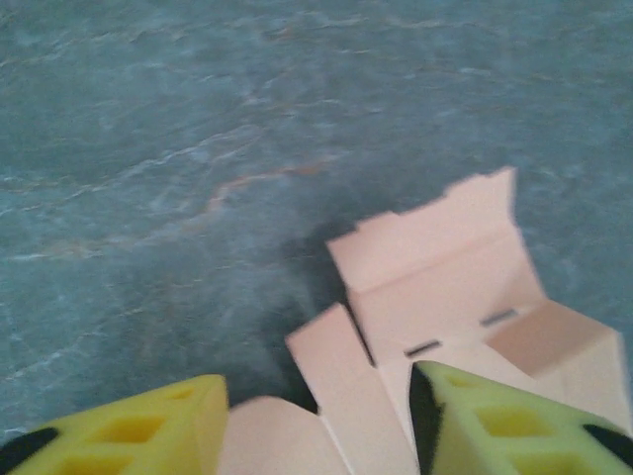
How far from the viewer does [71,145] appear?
195 millimetres

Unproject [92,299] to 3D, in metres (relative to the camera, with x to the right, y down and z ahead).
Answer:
(-0.110, 0.030, 0.193)

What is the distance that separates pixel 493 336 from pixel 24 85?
276mm

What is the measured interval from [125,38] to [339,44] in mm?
133

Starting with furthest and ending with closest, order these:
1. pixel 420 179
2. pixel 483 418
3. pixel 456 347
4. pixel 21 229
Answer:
pixel 420 179 → pixel 456 347 → pixel 21 229 → pixel 483 418

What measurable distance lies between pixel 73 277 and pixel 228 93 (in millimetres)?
131

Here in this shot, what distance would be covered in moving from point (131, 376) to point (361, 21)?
265 mm

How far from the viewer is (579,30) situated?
36.2 centimetres

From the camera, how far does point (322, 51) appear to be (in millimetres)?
255

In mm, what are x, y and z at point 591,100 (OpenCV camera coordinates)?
(263, -129, 361)

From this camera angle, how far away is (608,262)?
1.150 ft

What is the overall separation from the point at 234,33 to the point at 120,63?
0.069 m

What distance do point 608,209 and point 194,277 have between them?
37.2 cm

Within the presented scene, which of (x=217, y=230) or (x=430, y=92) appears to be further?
(x=430, y=92)

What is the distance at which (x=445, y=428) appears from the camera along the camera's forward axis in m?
0.064

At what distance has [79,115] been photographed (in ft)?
0.649

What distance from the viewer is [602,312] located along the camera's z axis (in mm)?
342

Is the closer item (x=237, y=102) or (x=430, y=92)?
(x=237, y=102)

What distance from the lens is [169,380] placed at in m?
0.204

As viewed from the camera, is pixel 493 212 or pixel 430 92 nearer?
pixel 493 212

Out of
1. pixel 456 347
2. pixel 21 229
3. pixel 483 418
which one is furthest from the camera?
pixel 456 347

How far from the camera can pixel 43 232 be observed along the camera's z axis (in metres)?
0.188

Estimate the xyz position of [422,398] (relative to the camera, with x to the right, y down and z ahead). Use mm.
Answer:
(22, 31, 75)
